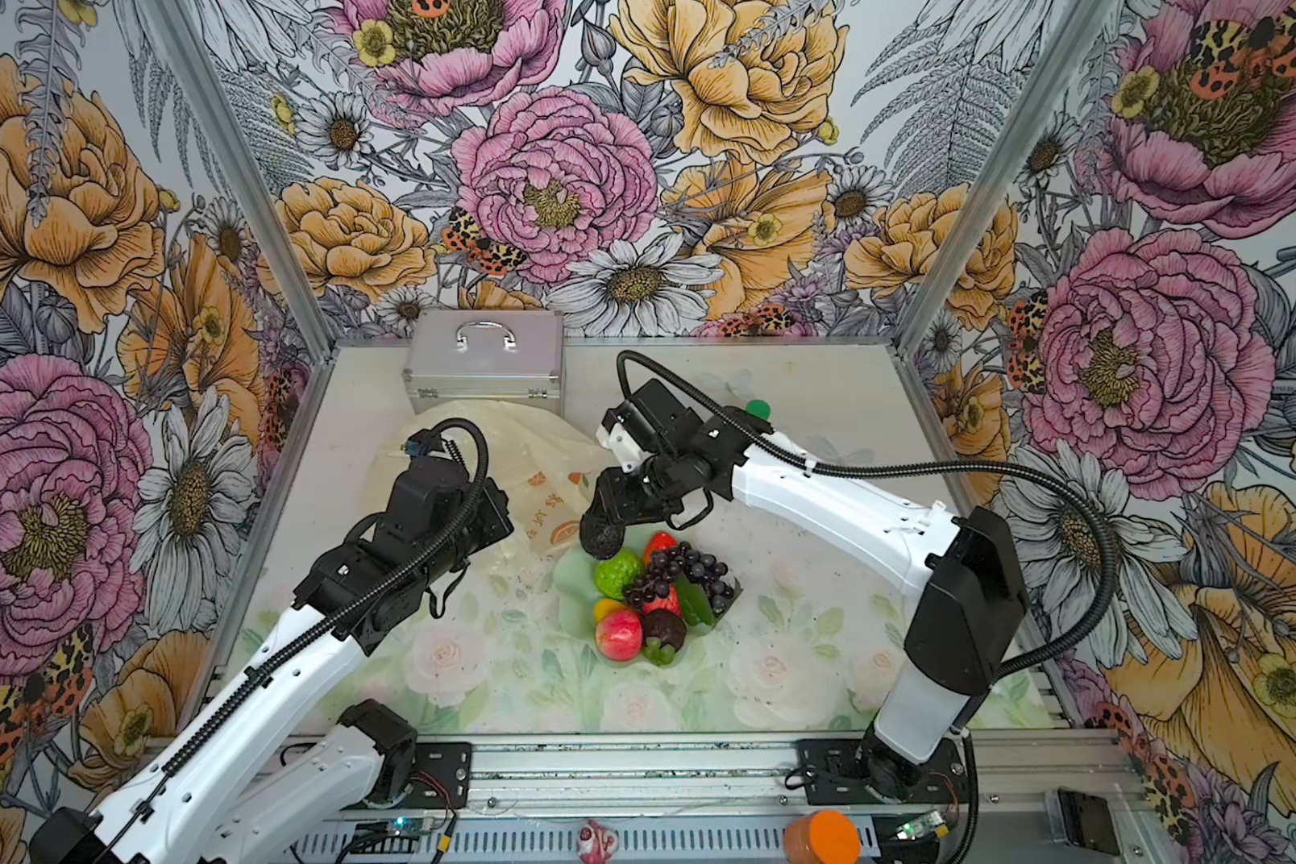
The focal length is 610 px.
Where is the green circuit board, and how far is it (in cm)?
(932, 824), 72.0 cm
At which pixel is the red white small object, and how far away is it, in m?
(596, 845), 0.667 m
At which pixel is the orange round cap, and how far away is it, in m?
(828, 837), 0.625 m
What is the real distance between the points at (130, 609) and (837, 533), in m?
0.82
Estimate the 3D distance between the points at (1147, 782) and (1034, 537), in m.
0.32
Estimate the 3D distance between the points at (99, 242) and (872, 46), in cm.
103.9
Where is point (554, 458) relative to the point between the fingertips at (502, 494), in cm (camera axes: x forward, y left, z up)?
12.9, -5.7, 3.3
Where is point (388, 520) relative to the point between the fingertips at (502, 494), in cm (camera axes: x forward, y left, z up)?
-21.4, 7.2, 1.0
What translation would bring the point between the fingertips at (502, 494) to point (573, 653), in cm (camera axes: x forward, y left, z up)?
8.3, -8.6, -23.4
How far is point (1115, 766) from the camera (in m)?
0.78
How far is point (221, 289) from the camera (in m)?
0.95
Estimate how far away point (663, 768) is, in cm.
76.7
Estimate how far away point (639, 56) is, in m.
0.88
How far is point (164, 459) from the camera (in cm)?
81.7
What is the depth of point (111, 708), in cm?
72.5
